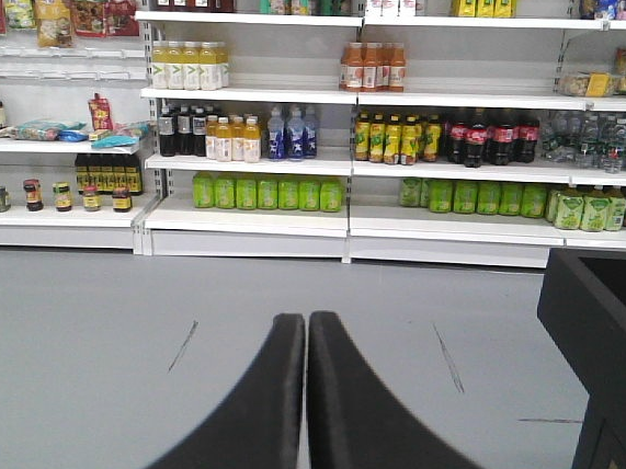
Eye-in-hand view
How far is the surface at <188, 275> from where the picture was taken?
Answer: The camera is 222cm from the surface at <188, 275>.
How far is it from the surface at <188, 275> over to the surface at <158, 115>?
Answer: About 76cm, straight-line.
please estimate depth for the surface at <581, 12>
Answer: 223cm from the camera.
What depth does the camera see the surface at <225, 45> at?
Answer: Maybe 228cm.
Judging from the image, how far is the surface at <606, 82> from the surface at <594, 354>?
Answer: roughly 195cm
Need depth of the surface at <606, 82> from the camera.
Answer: 218cm from the camera.
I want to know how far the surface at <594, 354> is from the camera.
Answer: The depth is 59cm.
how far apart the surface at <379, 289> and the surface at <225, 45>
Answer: ~121cm
